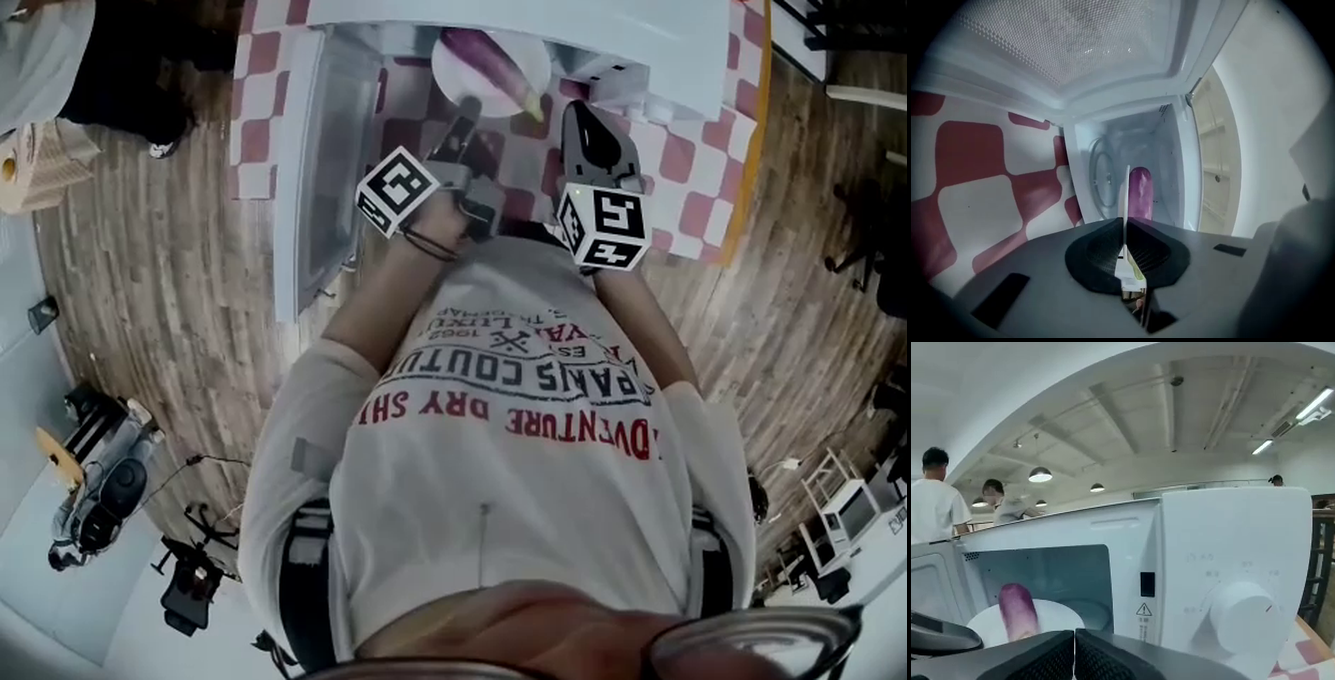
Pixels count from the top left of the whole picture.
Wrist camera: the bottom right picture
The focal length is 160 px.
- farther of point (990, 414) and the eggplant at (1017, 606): point (990, 414)
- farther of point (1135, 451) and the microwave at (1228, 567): point (1135, 451)
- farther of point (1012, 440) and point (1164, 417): point (1164, 417)
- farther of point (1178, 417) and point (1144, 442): point (1144, 442)
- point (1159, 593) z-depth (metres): 0.11
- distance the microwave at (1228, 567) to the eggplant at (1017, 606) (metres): 0.21
